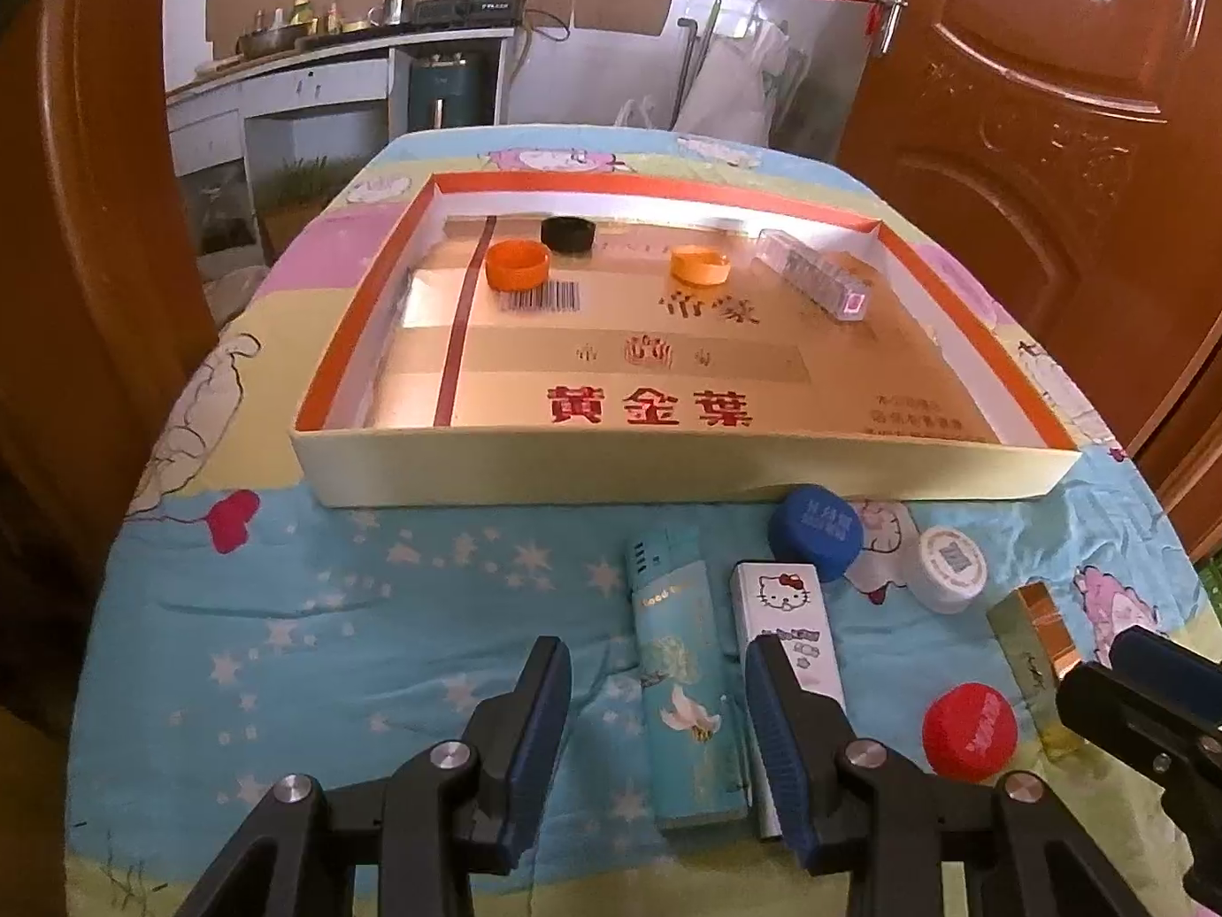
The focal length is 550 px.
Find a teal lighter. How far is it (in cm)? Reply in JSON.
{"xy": [686, 688], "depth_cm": 12.7}
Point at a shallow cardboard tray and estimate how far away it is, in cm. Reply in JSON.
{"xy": [667, 474], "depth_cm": 16.1}
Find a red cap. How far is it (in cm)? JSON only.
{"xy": [969, 728], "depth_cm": 12.6}
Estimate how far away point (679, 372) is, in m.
0.212
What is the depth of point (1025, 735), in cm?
13.9
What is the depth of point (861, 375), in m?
0.238
